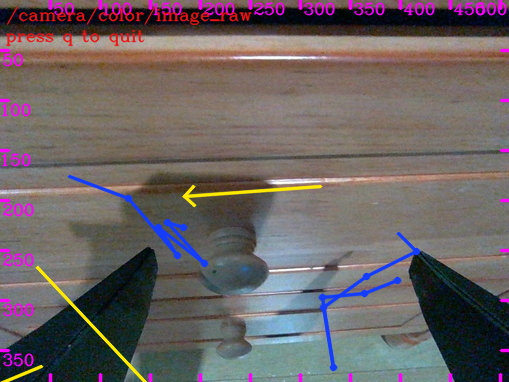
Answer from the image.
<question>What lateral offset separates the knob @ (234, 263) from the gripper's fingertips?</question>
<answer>Left 1.5 centimeters</answer>
